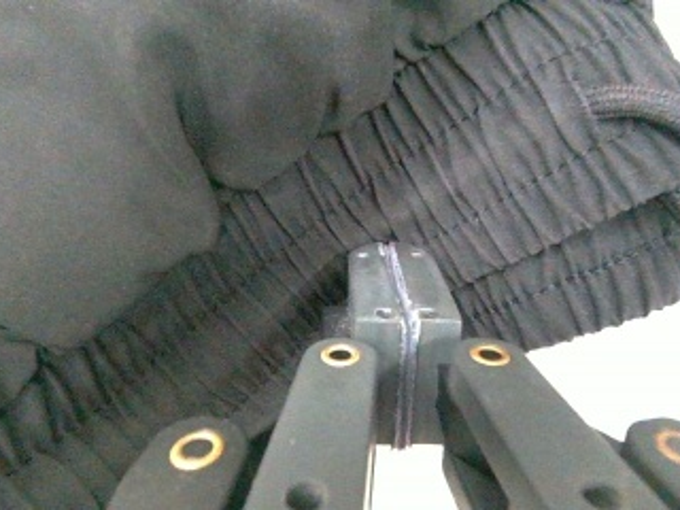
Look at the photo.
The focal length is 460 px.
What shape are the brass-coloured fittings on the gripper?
They are round rings with a hole in the middle.
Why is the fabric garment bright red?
The garment isn't red; it's a dark grey or black colour.
Say the depth of the elastic waistband at x=483, y=200.
9 cm
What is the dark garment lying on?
A white surface
